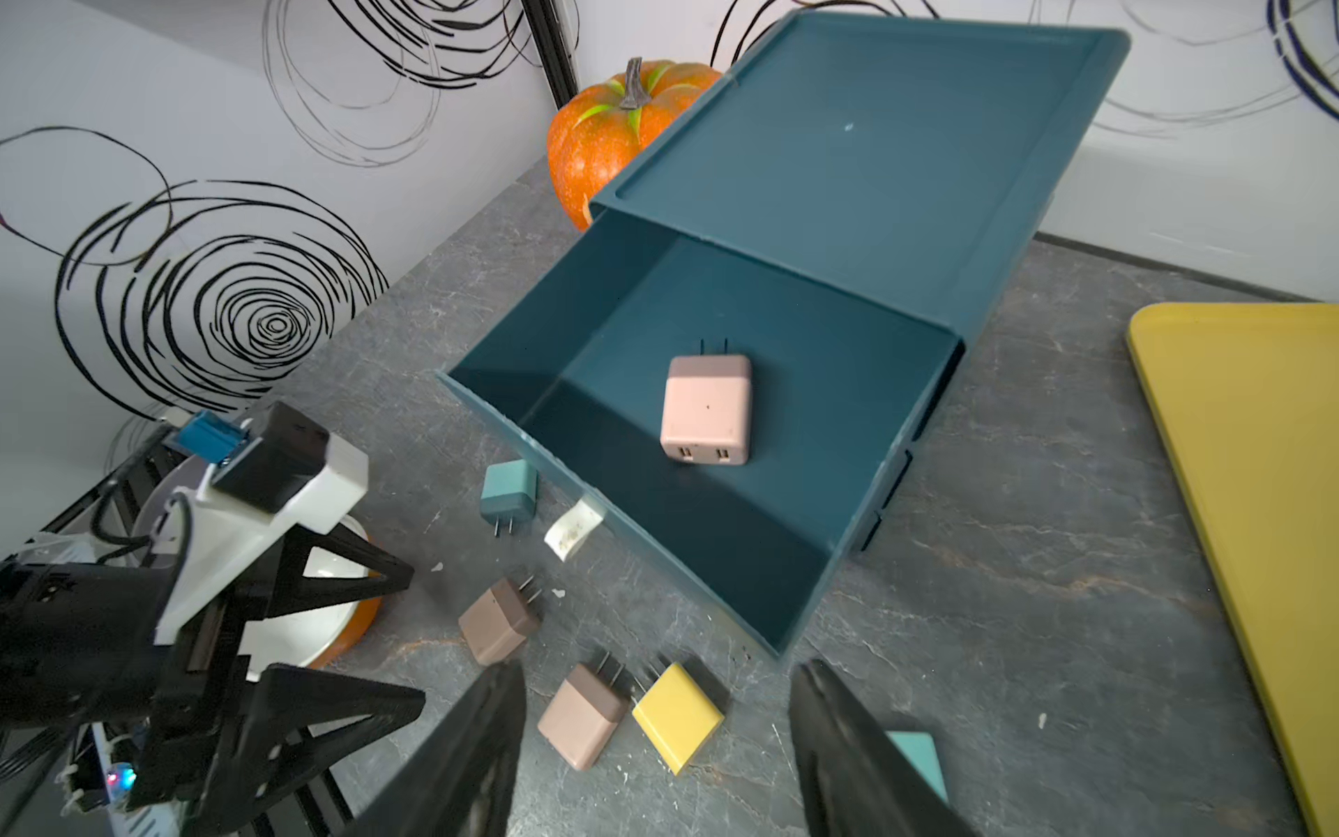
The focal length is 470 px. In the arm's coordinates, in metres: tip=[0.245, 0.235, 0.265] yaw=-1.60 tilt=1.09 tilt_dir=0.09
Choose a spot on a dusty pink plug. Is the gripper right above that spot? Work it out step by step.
Dusty pink plug: at (708, 388)
Going straight down, the gripper lands at: (744, 746)
Error right in the image ≈ 0.008 m, after correcting for the viewing angle (in raw pixels, the point is left of the landing spot)
Error up in the image ≈ 0.125 m
Image right, in the arm's axes = (cos(yaw), sin(yaw)) = (cos(-1.60), sin(-1.60)) = (-0.029, -1.000)
Image up, in the arm's axes = (-sin(yaw), cos(yaw)) = (1.000, -0.029)
Move = error right × image right + error up × image up = 0.008 × (-0.029, -1.000) + 0.125 × (1.000, -0.029) = (0.125, -0.012) m
Goal = tip + move = (0.245, 0.235) + (0.125, -0.012) = (0.370, 0.223) m
Distance to move = √(0.125² + (-0.012)²) = 0.126 m
Lined up (within 0.02 m)? 0.126 ≥ 0.02, so no
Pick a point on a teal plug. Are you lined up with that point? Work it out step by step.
Teal plug: at (509, 480)
Going straight down, the gripper lands at: (744, 746)
Error right in the image ≈ -0.181 m
Error up in the image ≈ 0.179 m
Image right, in the arm's axes = (cos(yaw), sin(yaw)) = (cos(-1.60), sin(-1.60)) = (-0.029, -1.000)
Image up, in the arm's axes = (-sin(yaw), cos(yaw)) = (1.000, -0.029)
Move = error right × image right + error up × image up = -0.181 × (-0.029, -1.000) + 0.179 × (1.000, -0.029) = (0.184, 0.176) m
Goal = tip + move = (0.245, 0.235) + (0.184, 0.176) = (0.429, 0.411) m
Distance to move = √(0.184² + 0.176²) = 0.255 m
Lined up (within 0.02 m)? 0.255 ≥ 0.02, so no
